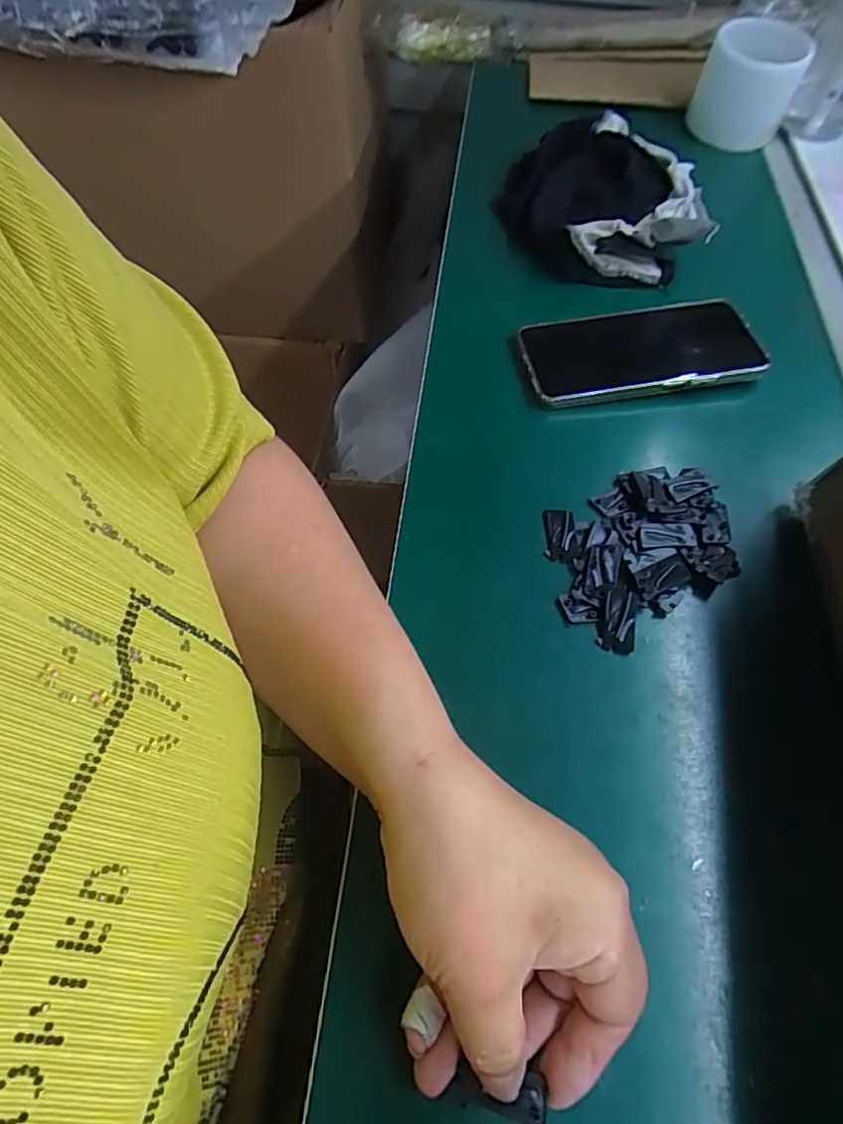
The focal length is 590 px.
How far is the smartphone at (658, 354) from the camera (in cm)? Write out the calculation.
Opposite edges: (524, 370), (755, 338)
True size across the line of sight: about 16.8 cm
Size in the image = sqrt((755 - 524)^2 + (370 - 338)^2) = 233 px
Depth = focal length * true size / size in the image = 590 * 16.8 / 233 = 42.5 cm
